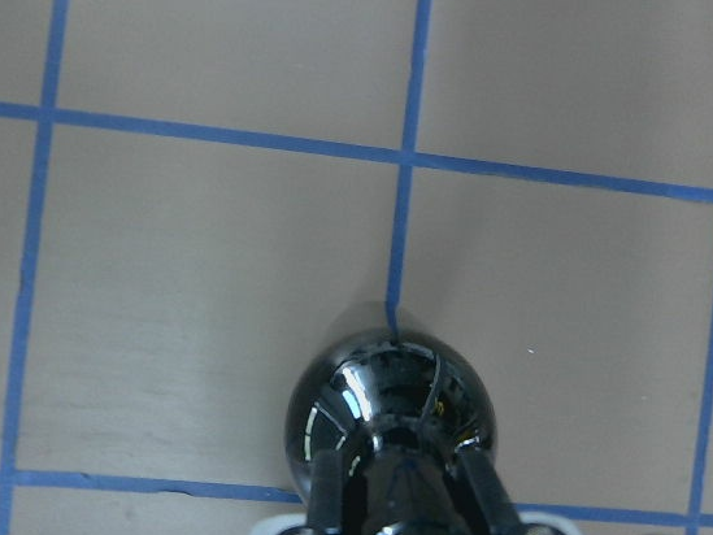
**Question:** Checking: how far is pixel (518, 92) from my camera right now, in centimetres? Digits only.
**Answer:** 42.5

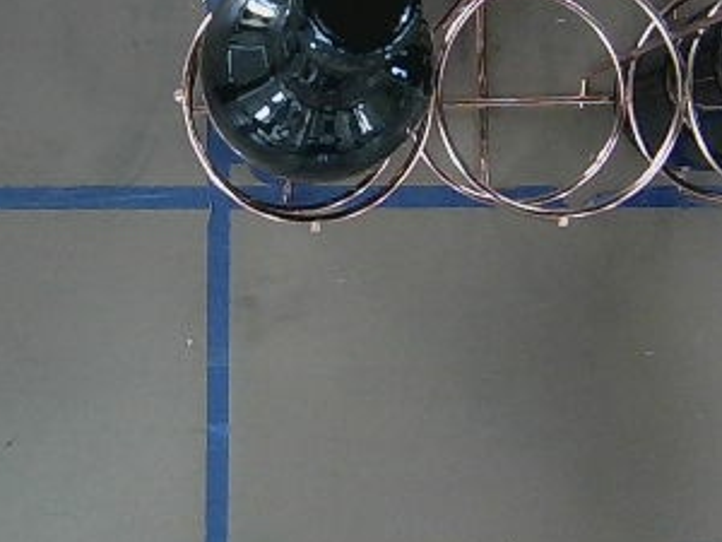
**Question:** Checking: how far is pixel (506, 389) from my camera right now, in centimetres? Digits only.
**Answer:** 51.5

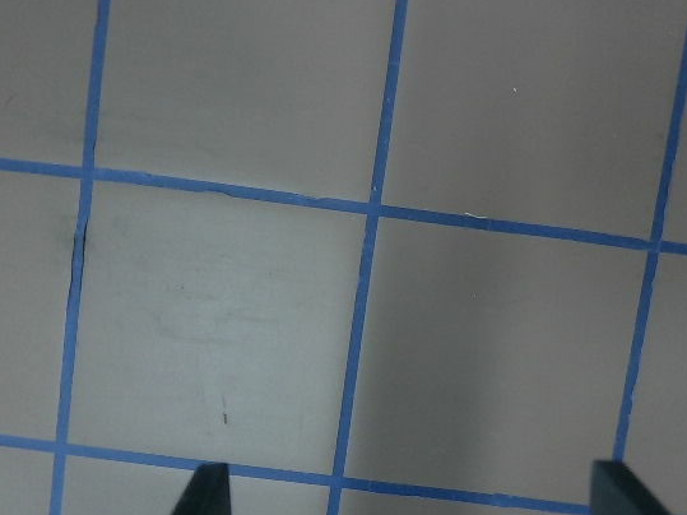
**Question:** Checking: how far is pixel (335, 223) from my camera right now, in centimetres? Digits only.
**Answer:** 49.9

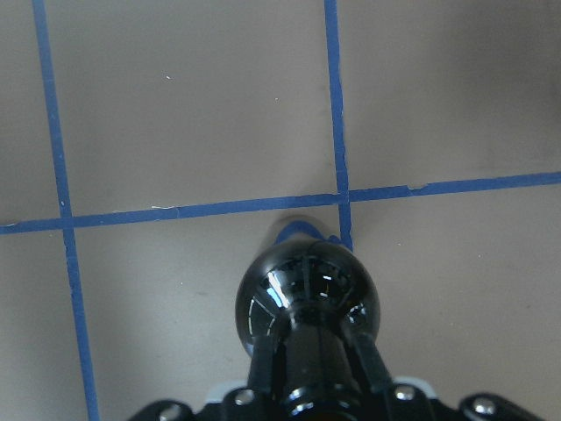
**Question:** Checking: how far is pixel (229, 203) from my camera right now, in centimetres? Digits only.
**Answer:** 34.9

